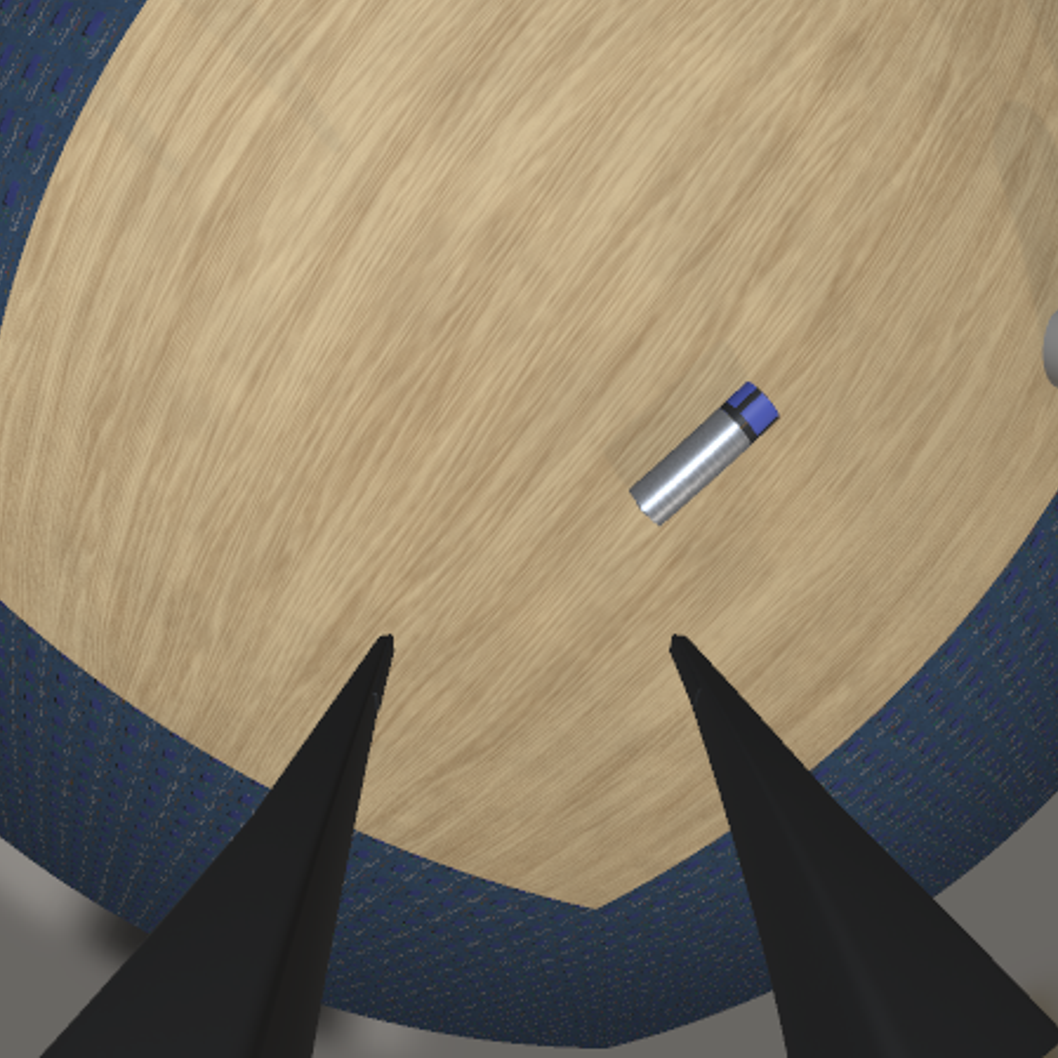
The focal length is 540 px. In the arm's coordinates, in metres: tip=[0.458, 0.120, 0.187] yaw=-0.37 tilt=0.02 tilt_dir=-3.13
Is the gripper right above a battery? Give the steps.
Battery: pixel (705, 453)
Going straight down, the gripper lands at: (519, 462)
Gap right in the image ≈ 0.074 m
Gap up in the image ≈ 0.013 m
Image right, in the arm's axes = (cos(yaw), sin(yaw)) = (cos(-0.37), sin(-0.37)) = (0.932, -0.362)
Image up, in the arm's axes = (-sin(yaw), cos(yaw)) = (0.362, 0.932)
Move = gap right × image right + gap up × image up = 0.074 × (0.932, -0.362) + 0.013 × (0.362, 0.932) = (0.074, -0.015) m
New position = tip + move = (0.458, 0.120) + (0.074, -0.015) = (0.532, 0.105) m
Length of the move = √(0.074² + (-0.015)²) = 0.076 m
Lined up (within 0.02 m)? 0.076 ≥ 0.02, so no
